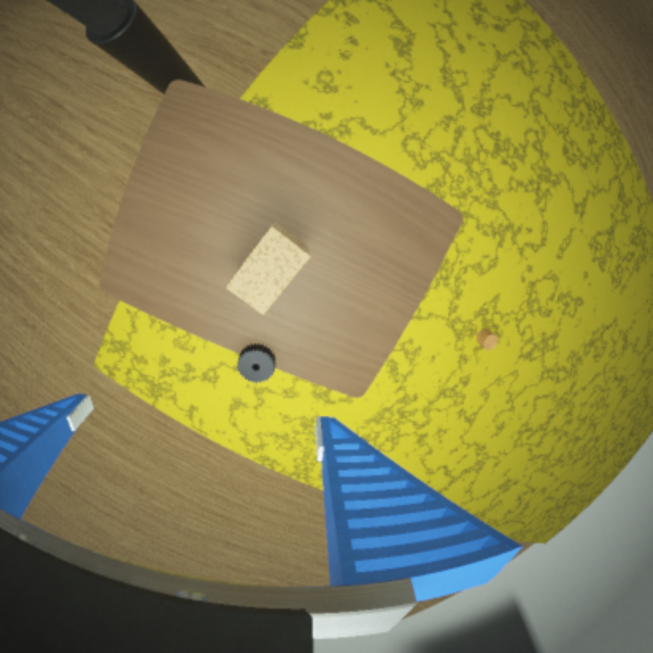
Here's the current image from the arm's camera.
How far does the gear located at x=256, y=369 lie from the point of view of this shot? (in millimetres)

450 mm.

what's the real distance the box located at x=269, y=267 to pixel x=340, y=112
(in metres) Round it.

0.23 m.

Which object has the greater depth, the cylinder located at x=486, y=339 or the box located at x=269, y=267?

The cylinder.

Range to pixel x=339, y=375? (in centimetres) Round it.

49 cm.

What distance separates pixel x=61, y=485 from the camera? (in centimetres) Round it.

163 cm.

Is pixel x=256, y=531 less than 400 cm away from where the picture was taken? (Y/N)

Y.

